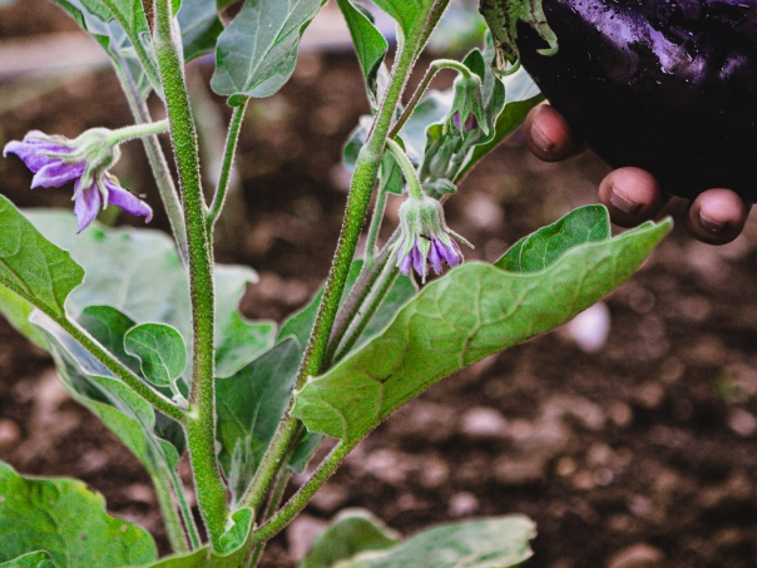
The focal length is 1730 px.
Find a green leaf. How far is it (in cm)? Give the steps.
Pixel: (465, 330)
Edges: (297, 416), (667, 225)
Apparent size = √((667 - 297)² + (416 - 225)²) = 416 px
Actual size ≈ 14.9 cm
Distance from the camera = focal length × actual size / apparent size = 1730 × 14.9 / 416 = 62.0 cm
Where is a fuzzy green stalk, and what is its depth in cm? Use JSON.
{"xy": [191, 191], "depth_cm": 65.6}
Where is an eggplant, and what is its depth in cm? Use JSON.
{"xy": [693, 60], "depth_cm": 69.0}
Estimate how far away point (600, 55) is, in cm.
68.7
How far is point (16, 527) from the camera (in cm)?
72.5
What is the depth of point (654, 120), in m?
0.701
